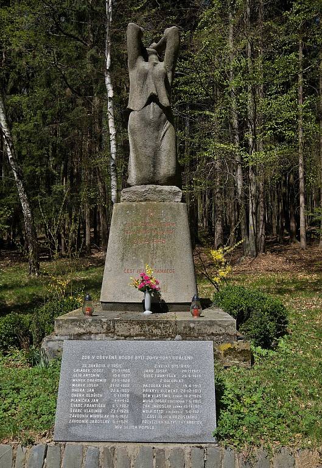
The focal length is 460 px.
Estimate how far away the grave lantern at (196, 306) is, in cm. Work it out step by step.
Endpoints: (196, 293), (196, 317)
Actual span ≈ 33.2 cm
Span in pixels = 317 - 293 = 24 px
Depth = focal length × actual span / span in pixels = 460 × 33.2 / 24 = 636.3 cm
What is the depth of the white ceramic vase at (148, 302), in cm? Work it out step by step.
Endpoints: (148, 292), (147, 315)
Actual span ≈ 33.0 cm
Span in pixels = √((148 - 147)² + (315 - 292)²) = 23 px
Depth = focal length × actual span / span in pixels = 460 × 33.0 / 23 = 660.0 cm
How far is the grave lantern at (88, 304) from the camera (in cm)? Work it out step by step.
Endpoints: (88, 293), (88, 316)
Actual span ≈ 31.9 cm
Span in pixels = 316 - 293 = 23 px
Depth = focal length × actual span / span in pixels = 460 × 31.9 / 23 = 638.0 cm
